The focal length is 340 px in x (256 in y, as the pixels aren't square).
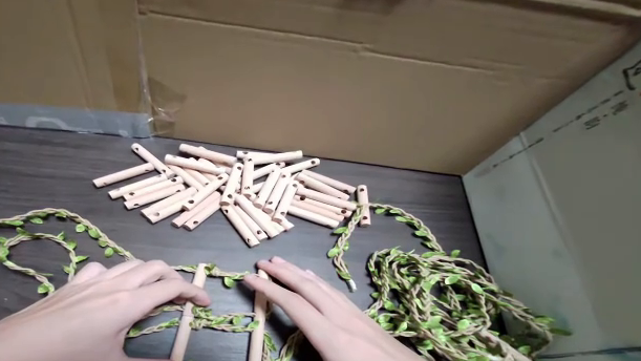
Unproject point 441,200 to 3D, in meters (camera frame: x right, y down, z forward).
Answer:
(0.127, 0.035, 0.421)

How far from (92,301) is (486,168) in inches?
16.32

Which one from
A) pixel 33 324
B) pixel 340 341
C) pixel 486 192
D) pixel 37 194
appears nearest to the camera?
pixel 33 324

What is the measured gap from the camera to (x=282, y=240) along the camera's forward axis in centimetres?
31.3

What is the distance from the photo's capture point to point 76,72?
0.289m

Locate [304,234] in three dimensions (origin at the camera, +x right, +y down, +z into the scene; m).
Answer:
(-0.013, 0.067, 0.325)

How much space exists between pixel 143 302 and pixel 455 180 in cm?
38.4

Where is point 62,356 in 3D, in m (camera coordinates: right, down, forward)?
(-0.130, 0.116, 0.124)

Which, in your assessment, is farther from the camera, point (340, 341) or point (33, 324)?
point (340, 341)

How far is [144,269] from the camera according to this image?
0.689 ft

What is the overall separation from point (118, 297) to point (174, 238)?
0.122 m

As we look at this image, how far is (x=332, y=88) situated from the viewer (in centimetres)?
34.6

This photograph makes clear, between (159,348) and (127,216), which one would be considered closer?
(159,348)

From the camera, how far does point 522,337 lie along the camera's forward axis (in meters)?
0.299

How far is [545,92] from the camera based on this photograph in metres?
0.380

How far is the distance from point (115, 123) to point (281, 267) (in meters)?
0.254

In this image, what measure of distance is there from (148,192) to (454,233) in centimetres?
31.5

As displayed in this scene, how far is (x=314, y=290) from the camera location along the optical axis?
24.6 centimetres

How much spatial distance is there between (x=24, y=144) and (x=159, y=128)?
5.38 inches

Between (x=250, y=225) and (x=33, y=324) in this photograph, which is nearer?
(x=33, y=324)

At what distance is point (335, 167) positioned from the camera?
0.406 meters

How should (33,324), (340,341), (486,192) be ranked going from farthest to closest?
(486,192) → (340,341) → (33,324)

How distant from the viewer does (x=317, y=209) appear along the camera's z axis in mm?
345
